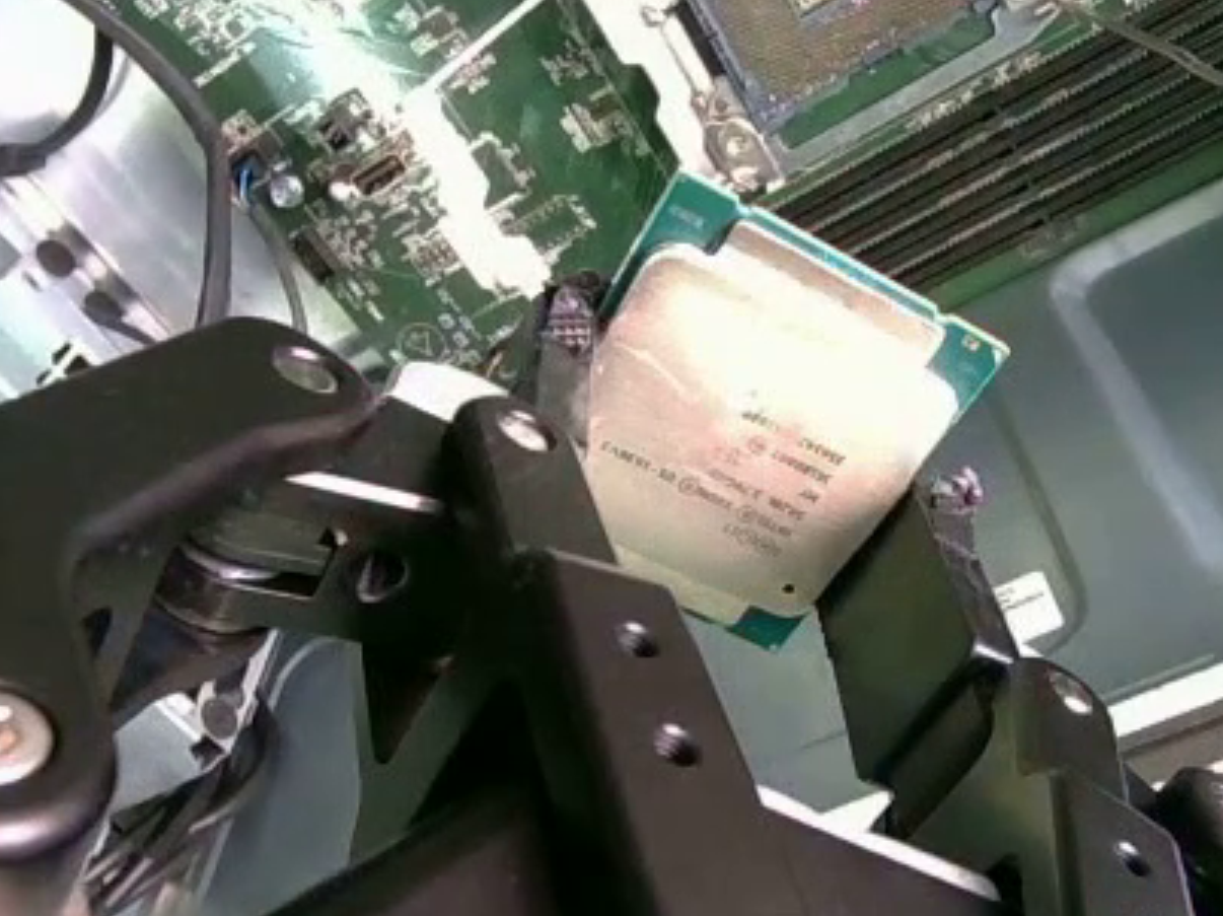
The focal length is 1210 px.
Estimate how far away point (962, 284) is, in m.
0.30
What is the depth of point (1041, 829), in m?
0.10
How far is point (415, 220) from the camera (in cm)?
29.5
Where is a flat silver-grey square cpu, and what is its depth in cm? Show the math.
Position in the image: (792, 433)
Edge pixels: (597, 332), (895, 503)
Apparent size = √((895 − 597)² + (503 − 332)²) = 344 px
Real size ≈ 4.4 cm
Depth = focal length × real size / apparent size = 1210 × 4.4 / 344 = 15.5 cm
